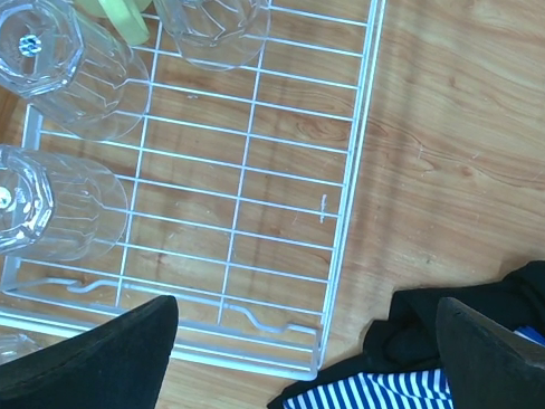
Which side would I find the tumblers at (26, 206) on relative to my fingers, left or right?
left
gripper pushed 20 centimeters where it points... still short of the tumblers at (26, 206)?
nope
